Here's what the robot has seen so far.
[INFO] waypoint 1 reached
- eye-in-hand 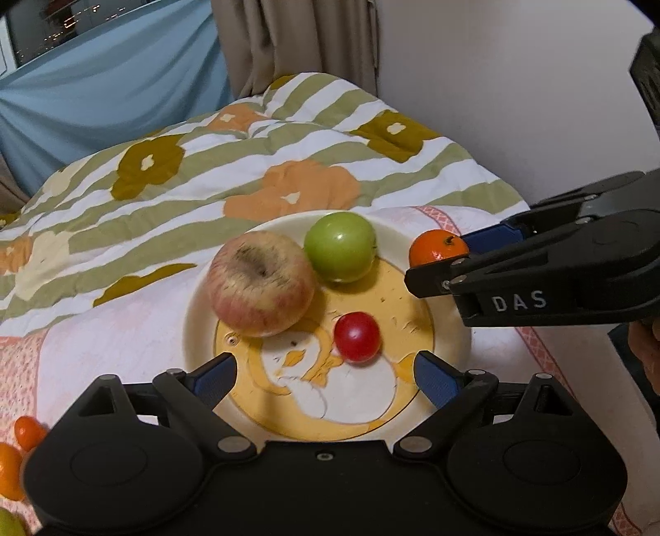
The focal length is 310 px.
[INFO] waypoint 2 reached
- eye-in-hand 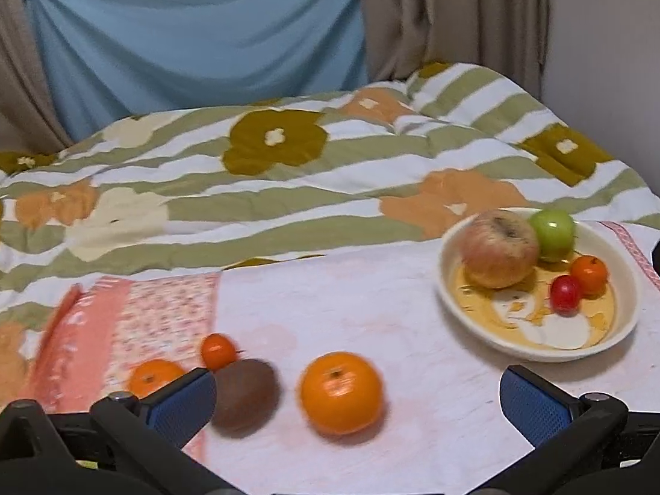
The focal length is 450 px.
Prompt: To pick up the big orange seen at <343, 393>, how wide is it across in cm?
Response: Around 6 cm.

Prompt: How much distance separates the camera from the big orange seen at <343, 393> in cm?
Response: Around 29 cm.

